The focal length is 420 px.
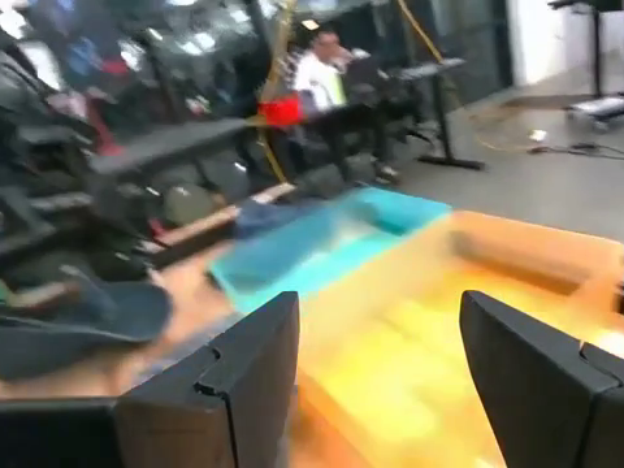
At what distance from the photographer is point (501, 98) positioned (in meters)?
4.746

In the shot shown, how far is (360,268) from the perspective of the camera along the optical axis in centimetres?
41.9

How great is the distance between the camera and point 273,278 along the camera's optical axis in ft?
1.954

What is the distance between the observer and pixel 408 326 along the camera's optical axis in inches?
16.16

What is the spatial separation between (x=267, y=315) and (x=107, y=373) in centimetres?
49.1

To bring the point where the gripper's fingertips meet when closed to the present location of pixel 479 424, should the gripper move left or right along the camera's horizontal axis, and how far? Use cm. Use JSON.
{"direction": "right", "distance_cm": 10.1}

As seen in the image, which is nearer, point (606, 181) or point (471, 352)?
point (471, 352)

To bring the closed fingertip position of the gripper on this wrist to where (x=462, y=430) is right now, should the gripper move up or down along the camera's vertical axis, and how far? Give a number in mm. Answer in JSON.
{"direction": "down", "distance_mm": 122}

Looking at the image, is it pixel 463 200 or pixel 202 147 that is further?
pixel 463 200

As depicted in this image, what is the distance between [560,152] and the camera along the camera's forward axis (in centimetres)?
304.8

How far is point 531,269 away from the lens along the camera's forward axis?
403mm

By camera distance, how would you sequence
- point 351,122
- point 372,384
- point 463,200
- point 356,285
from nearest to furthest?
point 372,384 → point 356,285 → point 463,200 → point 351,122

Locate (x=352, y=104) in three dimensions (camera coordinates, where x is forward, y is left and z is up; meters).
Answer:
(2.655, -0.264, 0.818)

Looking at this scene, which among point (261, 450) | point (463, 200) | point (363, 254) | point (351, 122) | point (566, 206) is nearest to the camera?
point (261, 450)

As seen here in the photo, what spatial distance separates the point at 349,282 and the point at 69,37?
1268 mm

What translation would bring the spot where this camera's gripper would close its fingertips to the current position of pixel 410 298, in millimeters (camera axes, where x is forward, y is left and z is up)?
(341, -87, -51)

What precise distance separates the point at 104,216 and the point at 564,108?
435.1cm

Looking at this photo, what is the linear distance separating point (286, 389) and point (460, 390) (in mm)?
282

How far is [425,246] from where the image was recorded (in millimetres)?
454

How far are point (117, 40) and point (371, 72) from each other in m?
2.094

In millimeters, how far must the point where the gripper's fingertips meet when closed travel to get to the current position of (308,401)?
273

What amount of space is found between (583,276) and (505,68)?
532.0 cm

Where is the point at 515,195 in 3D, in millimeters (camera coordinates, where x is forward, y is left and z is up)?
(2633, -1323, 249)

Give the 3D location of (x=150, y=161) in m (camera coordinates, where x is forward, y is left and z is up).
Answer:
(1.136, 0.419, 0.188)

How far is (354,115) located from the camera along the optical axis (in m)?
3.213

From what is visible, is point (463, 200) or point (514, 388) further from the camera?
point (463, 200)

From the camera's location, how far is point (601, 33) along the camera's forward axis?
10.388 ft
